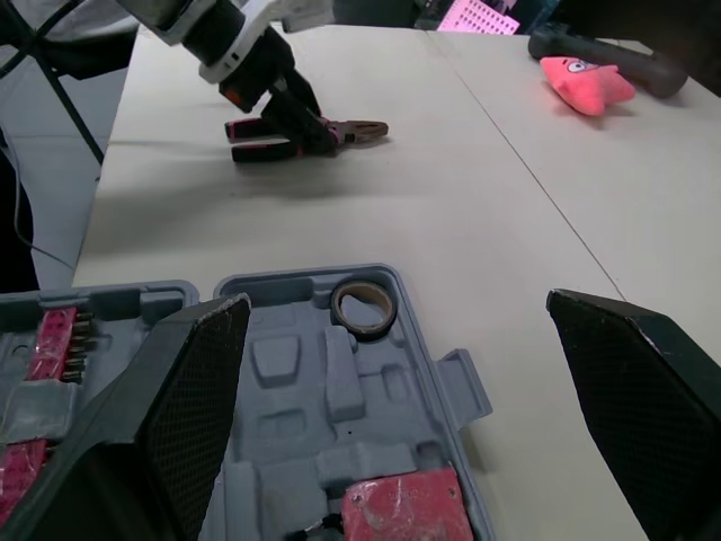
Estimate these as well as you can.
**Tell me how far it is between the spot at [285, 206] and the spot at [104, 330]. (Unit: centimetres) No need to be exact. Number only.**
16

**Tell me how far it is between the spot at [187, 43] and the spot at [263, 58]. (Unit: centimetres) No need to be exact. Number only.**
5

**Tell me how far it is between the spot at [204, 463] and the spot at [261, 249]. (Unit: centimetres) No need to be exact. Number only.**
26

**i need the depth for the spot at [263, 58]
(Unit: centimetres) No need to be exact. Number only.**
33

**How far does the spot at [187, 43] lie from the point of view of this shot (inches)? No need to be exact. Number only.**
12

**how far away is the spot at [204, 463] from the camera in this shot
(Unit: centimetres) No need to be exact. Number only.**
7

